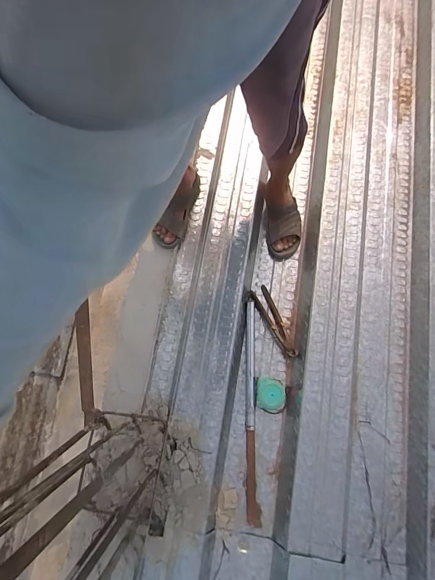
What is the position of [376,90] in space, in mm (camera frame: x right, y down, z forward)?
(592, -742, 1233)

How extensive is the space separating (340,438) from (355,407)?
116mm

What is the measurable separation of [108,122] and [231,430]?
3.018ft

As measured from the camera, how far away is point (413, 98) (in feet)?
3.93

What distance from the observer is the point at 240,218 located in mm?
1021

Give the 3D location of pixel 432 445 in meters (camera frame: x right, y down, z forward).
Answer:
(0.564, 0.407, 0.869)

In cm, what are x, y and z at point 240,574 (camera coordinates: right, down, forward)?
(5.7, 70.9, 82.6)

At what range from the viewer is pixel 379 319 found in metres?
1.00

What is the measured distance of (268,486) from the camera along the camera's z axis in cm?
88.2

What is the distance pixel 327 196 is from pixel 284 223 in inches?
6.90

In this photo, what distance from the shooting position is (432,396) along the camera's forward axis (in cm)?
90.1

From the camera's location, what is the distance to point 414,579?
815 millimetres

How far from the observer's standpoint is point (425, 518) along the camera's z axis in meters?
0.83

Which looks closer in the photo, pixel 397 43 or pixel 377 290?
pixel 377 290

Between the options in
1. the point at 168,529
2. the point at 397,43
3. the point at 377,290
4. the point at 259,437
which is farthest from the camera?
the point at 397,43

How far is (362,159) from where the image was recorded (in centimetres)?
107.1

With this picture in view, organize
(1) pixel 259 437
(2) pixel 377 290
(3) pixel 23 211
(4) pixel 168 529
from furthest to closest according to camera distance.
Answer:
1. (2) pixel 377 290
2. (1) pixel 259 437
3. (4) pixel 168 529
4. (3) pixel 23 211

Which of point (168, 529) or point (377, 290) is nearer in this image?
point (168, 529)

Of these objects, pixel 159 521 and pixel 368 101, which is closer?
pixel 159 521

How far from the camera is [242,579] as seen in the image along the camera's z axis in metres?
0.82

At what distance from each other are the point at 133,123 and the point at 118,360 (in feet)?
3.00

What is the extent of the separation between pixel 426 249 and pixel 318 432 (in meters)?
0.64

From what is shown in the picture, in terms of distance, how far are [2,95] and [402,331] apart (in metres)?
1.10
